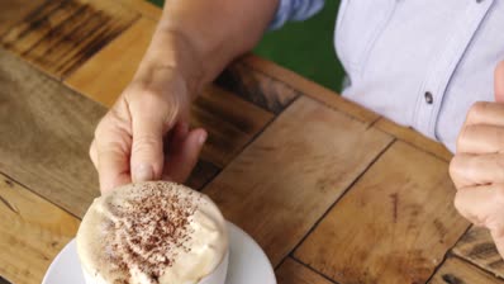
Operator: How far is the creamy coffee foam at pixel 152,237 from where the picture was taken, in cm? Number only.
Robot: 71.6
